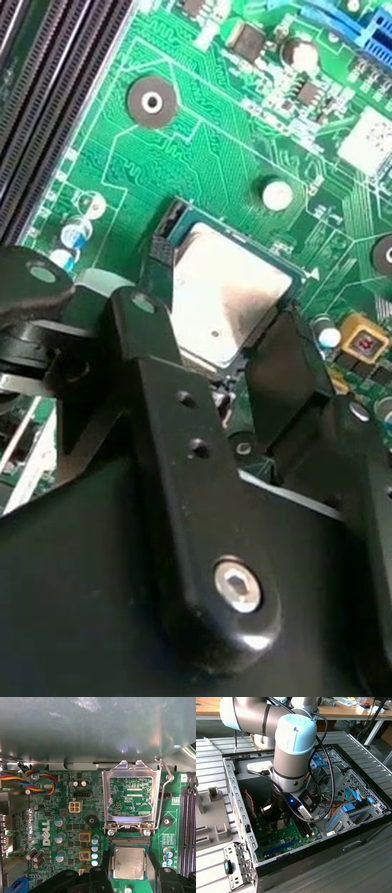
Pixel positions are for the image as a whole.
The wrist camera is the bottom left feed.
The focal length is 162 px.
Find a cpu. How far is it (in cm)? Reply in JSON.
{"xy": [129, 863], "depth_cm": 15.6}
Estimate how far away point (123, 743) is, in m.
0.085
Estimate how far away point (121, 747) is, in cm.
9.5
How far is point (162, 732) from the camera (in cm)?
6.4
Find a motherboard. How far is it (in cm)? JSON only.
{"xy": [67, 819], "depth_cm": 16.0}
